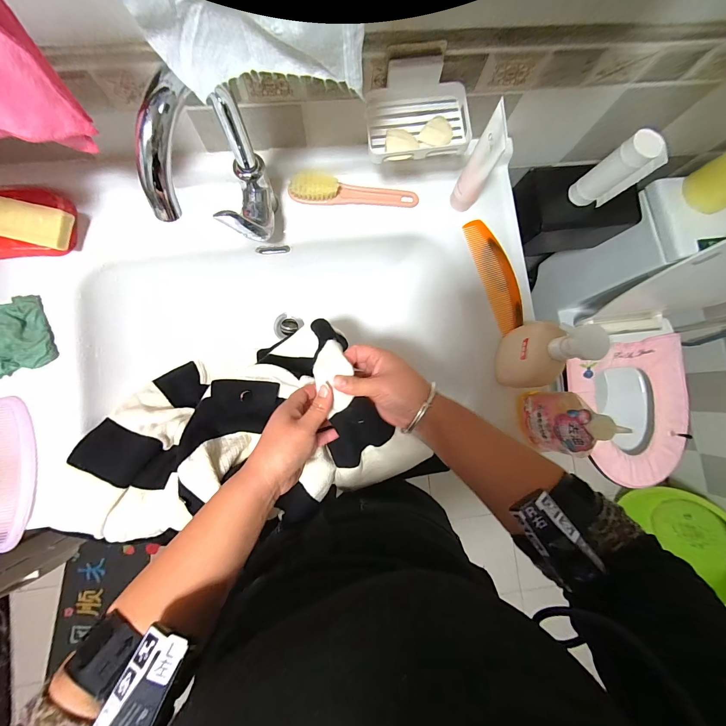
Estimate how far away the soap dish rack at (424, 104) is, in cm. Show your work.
Edge pixels: (417, 57), (417, 159)
Real size across the line of sight ≈ 12.6 cm
Apparent size = 159 - 57 = 102 px
Focal length ≈ 320 px
Distance from the camera = focal length · real size / apparent size = 320 · 12.6 / 102 = 39.5 cm
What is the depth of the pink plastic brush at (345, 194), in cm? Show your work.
Edge pixels: (288, 185), (418, 198)
Real size across the line of sight ≈ 20.3 cm
Apparent size = √((418 - 288)² + (198 - 185)²) = 131 px
Distance from the camera = focal length · real size / apparent size = 320 · 20.3 / 131 = 49.6 cm
